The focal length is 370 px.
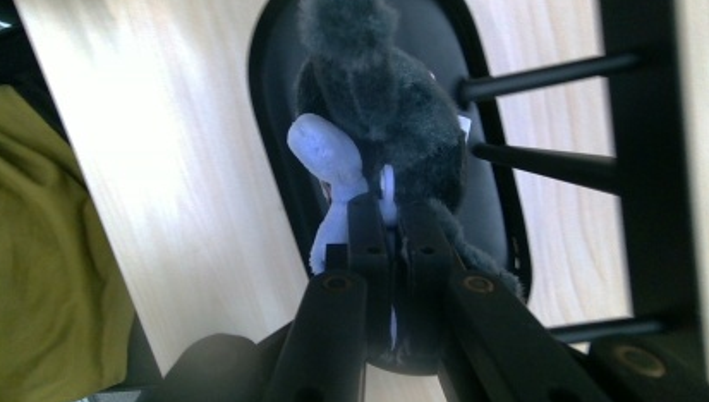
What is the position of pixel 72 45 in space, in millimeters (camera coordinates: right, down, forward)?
(-211, -116, 275)

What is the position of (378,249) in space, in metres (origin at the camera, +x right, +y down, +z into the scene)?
(0.005, 0.011, 0.081)

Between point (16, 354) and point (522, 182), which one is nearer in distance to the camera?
point (522, 182)

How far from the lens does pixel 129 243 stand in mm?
305

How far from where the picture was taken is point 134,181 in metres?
0.294

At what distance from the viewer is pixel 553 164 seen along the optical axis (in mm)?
154

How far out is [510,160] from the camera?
0.201 metres

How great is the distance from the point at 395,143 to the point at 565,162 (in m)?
0.075

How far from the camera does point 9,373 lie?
0.361m

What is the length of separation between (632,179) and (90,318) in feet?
1.456

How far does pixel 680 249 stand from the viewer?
85 mm

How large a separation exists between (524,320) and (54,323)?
1.474 ft

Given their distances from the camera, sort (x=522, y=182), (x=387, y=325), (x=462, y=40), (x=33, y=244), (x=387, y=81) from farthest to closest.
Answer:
1. (x=33, y=244)
2. (x=522, y=182)
3. (x=462, y=40)
4. (x=387, y=81)
5. (x=387, y=325)

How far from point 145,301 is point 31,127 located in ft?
0.709

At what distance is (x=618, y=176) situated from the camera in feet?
0.333

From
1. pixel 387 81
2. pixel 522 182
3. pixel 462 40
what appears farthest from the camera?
pixel 522 182

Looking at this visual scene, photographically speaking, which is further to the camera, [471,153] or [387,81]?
[471,153]

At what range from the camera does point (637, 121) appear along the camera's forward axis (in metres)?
0.091

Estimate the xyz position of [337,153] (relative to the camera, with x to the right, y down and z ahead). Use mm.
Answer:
(-5, -13, 106)

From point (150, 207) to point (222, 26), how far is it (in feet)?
0.494

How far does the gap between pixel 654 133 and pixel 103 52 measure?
13.08 inches

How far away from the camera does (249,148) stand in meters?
0.282

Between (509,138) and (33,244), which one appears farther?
(33,244)
